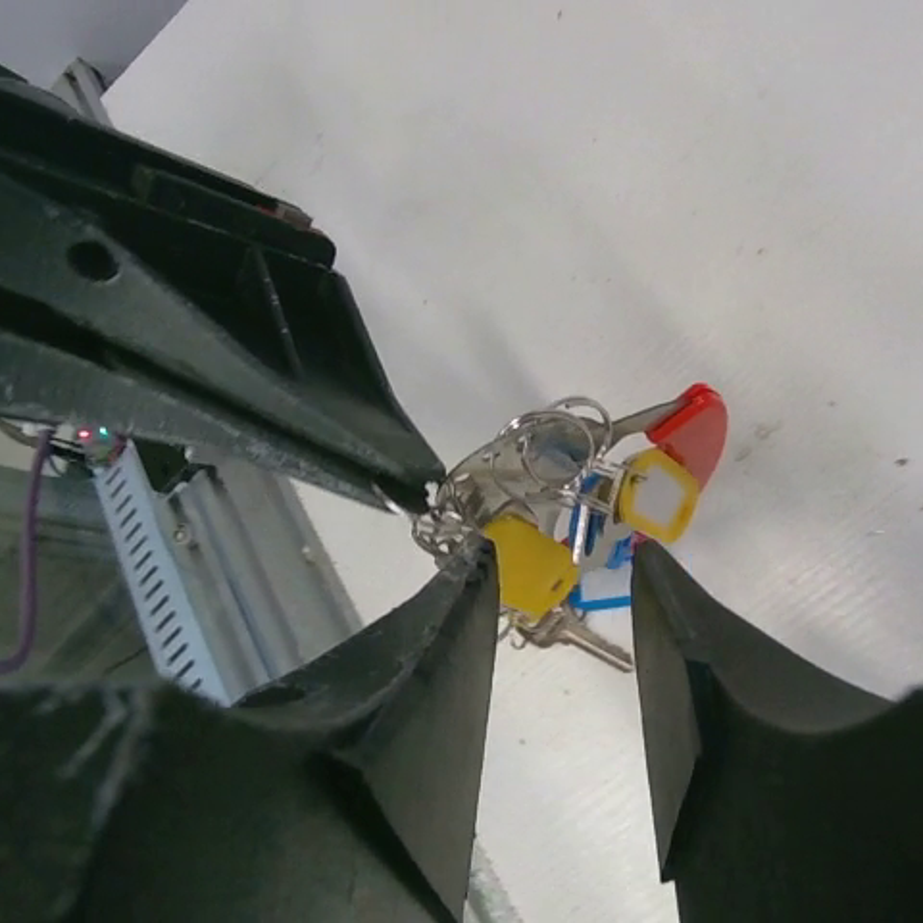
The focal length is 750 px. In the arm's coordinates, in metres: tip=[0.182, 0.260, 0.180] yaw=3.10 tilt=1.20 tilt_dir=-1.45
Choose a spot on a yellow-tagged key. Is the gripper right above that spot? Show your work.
Yellow-tagged key: at (656, 500)
Spot straight below the gripper: (730, 622)
Offset right in the image ≈ 0.002 m
Offset up in the image ≈ 0.025 m
Image right, in the arm's axes = (cos(yaw), sin(yaw)) = (cos(3.10), sin(3.10)) = (-0.999, 0.042)
Image up, in the arm's axes = (-sin(yaw), cos(yaw)) = (-0.042, -0.999)
Move = offset right × image right + offset up × image up = 0.002 × (-0.999, 0.042) + 0.025 × (-0.042, -0.999) = (-0.003, -0.025) m
Goal = tip + move = (0.182, 0.260) + (-0.003, -0.025) = (0.179, 0.235) m
Length of the move = √((-0.003)² + (-0.025)²) = 0.025 m
Lined up (within 0.02 m)? 0.025 ≥ 0.02, so no
